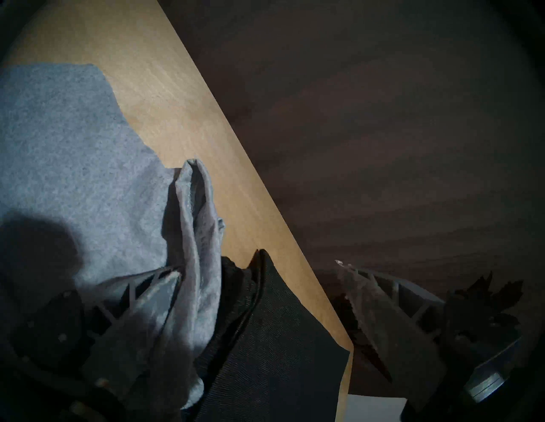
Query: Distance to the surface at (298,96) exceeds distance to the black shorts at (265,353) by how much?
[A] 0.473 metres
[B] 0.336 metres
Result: [A] 0.473 metres
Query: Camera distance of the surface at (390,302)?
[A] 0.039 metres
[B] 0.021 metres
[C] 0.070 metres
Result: [C] 0.070 metres
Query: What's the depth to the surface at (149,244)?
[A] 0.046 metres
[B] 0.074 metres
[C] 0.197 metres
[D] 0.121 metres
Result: [D] 0.121 metres
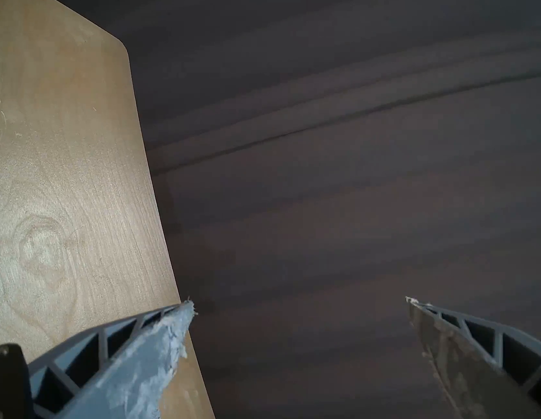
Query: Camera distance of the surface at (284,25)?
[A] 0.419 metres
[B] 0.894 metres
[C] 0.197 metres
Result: [B] 0.894 metres
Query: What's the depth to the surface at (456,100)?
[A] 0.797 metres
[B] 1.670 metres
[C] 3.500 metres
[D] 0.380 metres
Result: [A] 0.797 metres
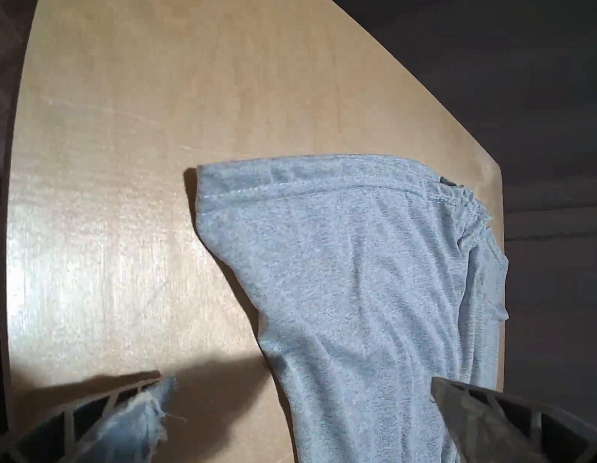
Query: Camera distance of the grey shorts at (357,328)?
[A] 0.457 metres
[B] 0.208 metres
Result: [B] 0.208 metres
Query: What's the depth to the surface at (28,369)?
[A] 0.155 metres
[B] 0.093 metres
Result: [B] 0.093 metres
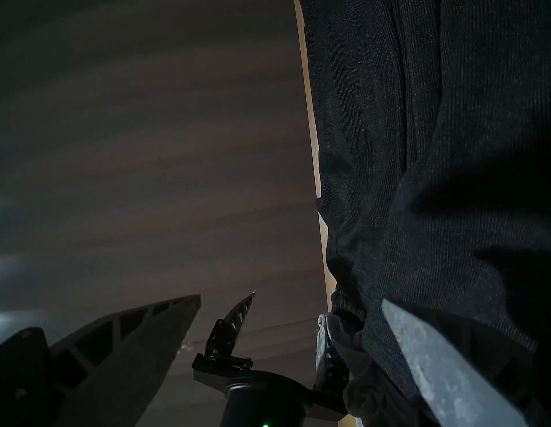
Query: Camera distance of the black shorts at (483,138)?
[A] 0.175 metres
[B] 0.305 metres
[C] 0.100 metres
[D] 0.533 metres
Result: [C] 0.100 metres
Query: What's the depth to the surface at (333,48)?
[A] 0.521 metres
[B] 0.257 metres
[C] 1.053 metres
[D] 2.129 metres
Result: [B] 0.257 metres
